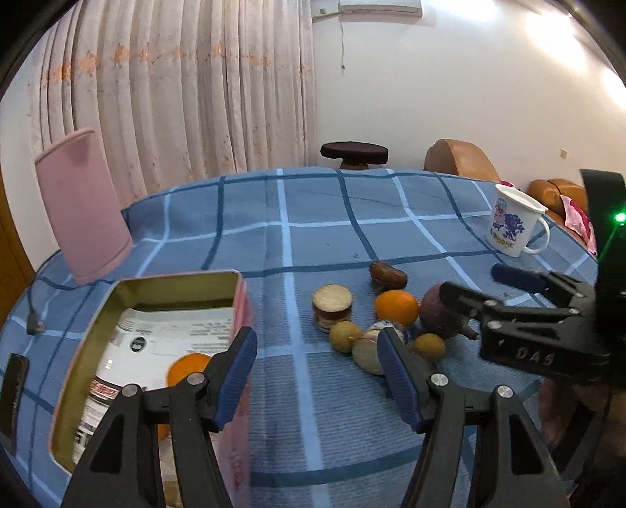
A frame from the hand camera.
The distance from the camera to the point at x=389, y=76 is 174.8 cm.
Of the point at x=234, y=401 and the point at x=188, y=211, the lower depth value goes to the point at x=234, y=401.
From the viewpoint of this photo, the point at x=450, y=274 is 25.9 cm away.
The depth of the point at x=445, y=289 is 15.2 cm.
